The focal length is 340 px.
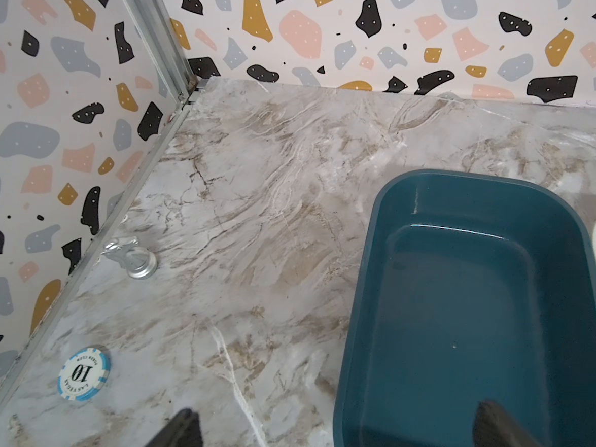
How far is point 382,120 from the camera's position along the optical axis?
42.6 centimetres

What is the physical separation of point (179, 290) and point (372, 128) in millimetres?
280

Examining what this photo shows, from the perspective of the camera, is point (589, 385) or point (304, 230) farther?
point (304, 230)

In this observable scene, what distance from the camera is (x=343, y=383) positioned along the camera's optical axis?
210 millimetres

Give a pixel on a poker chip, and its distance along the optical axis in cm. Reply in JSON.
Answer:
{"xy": [82, 373], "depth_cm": 30.6}

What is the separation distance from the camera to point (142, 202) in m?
0.408

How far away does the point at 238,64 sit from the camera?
518 mm

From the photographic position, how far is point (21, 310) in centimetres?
38.3

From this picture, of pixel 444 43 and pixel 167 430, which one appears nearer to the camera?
pixel 167 430

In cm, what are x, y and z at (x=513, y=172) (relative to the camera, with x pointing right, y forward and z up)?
(23.8, 35.4, 5.2)

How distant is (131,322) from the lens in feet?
1.085

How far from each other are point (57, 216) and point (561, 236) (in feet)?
1.644

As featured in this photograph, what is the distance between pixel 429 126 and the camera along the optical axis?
40.9 centimetres

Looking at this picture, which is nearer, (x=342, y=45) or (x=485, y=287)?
(x=485, y=287)

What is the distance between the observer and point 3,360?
371mm

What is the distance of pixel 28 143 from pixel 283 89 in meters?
0.292

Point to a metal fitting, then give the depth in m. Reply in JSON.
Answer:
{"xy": [131, 258], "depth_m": 0.336}

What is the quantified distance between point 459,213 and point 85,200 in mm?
424

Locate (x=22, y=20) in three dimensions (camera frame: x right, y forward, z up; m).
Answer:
(-0.257, 0.354, 0.180)
